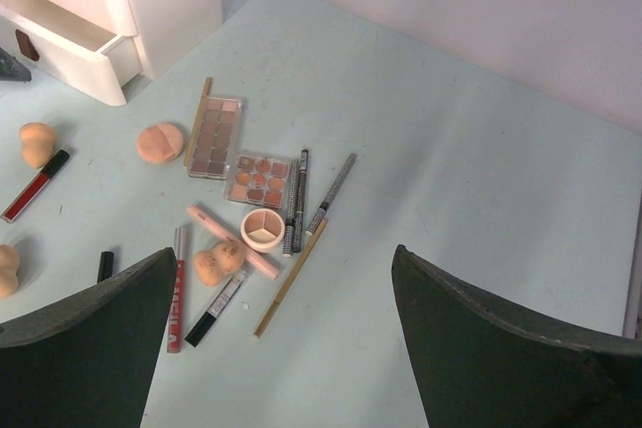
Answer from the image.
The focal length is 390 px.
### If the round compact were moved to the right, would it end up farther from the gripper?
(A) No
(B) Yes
A

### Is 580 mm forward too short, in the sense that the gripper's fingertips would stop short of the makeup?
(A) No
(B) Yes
A

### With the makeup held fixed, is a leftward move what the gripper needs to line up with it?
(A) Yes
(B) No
A

